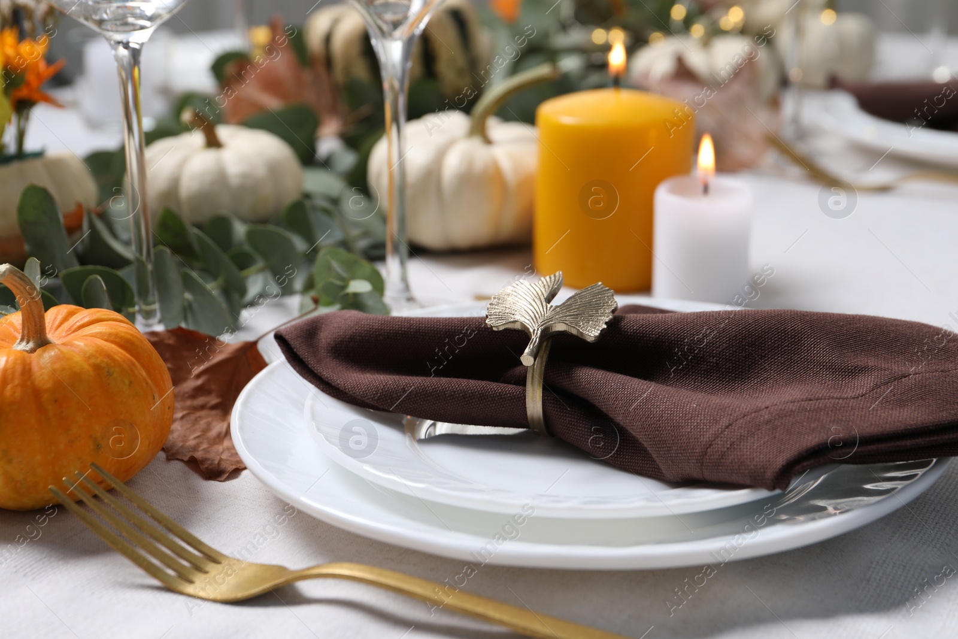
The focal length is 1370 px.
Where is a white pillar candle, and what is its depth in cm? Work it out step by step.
Position in the image: (700, 238)
Edges: (694, 299), (708, 178)
Size in the image = sqrt((708 - 694)^2 + (299 - 178)^2) = 122 px
Actual size: about 5.8 cm
Depth = focal length * actual size / size in the image = 1370 * 5.8 / 122 = 65.1 cm
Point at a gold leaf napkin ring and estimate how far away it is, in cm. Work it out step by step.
Position in the image: (545, 325)
Edges: (526, 417), (560, 271)
Size in the image = sqrt((560 - 526)^2 + (417 - 271)^2) = 150 px
Actual size: about 5.6 cm
Depth = focal length * actual size / size in the image = 1370 * 5.6 / 150 = 51.1 cm
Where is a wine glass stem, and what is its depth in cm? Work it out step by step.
Position in the image: (136, 180)
Edges: (124, 39), (148, 327)
Size in the image = sqrt((148 - 124)^2 + (327 - 39)^2) = 289 px
Actual size: about 12.4 cm
Depth = focal length * actual size / size in the image = 1370 * 12.4 / 289 = 58.8 cm
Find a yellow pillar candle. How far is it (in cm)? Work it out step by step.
Position in the image: (606, 183)
Edges: (577, 287), (628, 89)
Size in the image = sqrt((628 - 577)^2 + (287 - 89)^2) = 204 px
Actual size: about 10.1 cm
Depth = focal length * actual size / size in the image = 1370 * 10.1 / 204 = 67.8 cm
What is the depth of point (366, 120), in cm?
87.2
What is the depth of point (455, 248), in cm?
74.2
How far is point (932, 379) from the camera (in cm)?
48.1
